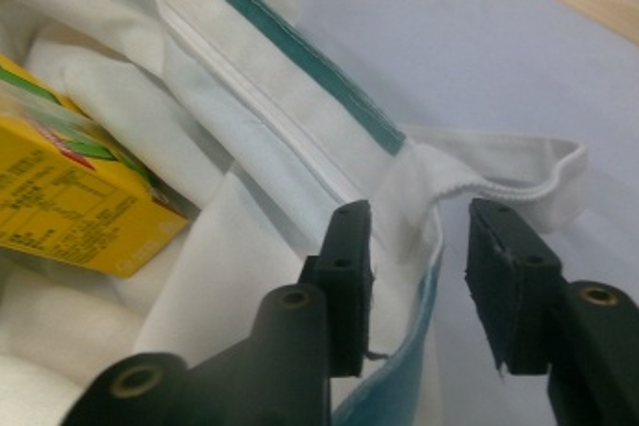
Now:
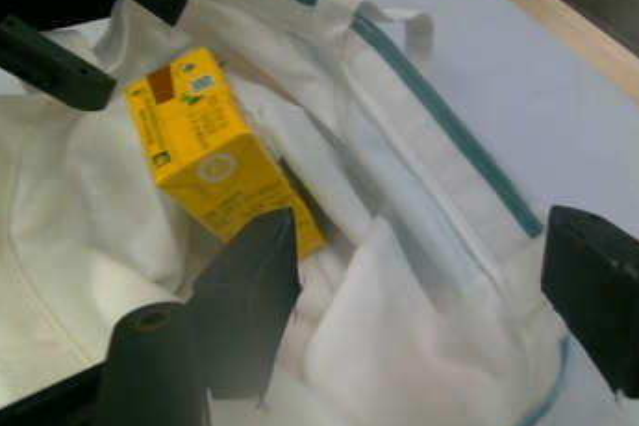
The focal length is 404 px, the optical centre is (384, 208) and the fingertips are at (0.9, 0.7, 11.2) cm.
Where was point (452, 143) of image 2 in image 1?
[288, 58]
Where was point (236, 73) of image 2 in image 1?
[49, 39]
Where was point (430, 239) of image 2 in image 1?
[277, 184]
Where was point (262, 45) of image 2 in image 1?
out of view
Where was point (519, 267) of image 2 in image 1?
[387, 196]
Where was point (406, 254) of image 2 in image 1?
[265, 212]
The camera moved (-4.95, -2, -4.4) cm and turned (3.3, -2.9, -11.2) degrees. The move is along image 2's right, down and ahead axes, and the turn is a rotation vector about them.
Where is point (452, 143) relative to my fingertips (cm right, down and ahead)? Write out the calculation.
In image 1: (288, 58)
Lens distortion: small
With the camera's turn undone = (288, 58) rotated by (-3.3, 2.9, 11.2) degrees = (339, 72)
Parallax in x = 339 − 452 = -113 px
Pixels from centre = 339 − 384 = -45 px
Depth = (focal length × move right − pixels from centre × move ahead) / parallax = (404 × (-4.95) − (-45) × (-4.4)) / (-113) = (-1999.8 − 198) / (-113) = -2197.8 / (-113) = 19.4 cm
Right of the camera = (x − centre x) × depth / focal length = (452 − 384) × 19.4 / 404 = 3.3 cm
Down from the camera = (y − centre y) × depth / focal length = (143 − 208) × 19.4 / 404 = -3.1 cm
Offset = (right, down, depth) − fingertips = (3.3, -3.1, 19.4) − (0.9, 0.7, 11.2) = (2.4, -3.8, 8.2) cm
Would closing now pinch that exact spot? no
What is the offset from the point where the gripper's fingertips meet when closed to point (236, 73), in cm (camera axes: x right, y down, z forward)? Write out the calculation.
In image 1: (49, 39)
Lens distortion: small
With the camera's turn undone = (49, 39) rotated by (-3.3, 2.9, 11.2) degrees = (124, 16)
Parallax in x = 124 − 236 = -112 px
Pixels from centre = 124 − 384 = -260 px
Depth = (focal length × move right − pixels from centre × move ahead) / parallax = (404 × (-4.95) − (-260) × (-4.4)) / (-112) = (-1999.8 − 1144) / (-112) = -3143.8 / (-112) = 28.1 cm
Right of the camera ≈ -10.4 cm
Down from the camera ≈ -9.5 cm
Offset = (right, down, depth) − fingertips = (-10.4, -9.5, 28.1) − (0.9, 0.7, 11.2) = (-11.3, -10.2, 16.9) cm
Would closing now pinch that exact spot? no
